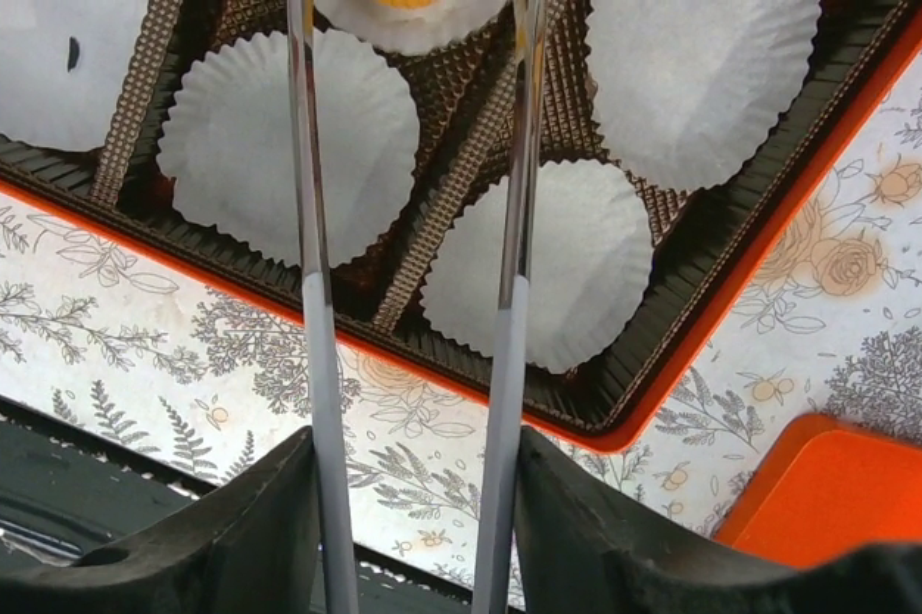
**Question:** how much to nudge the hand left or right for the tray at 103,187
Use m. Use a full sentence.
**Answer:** Seen from the wrist camera, the tray at 103,187 is offset from the fingertips by 0.104 m left.

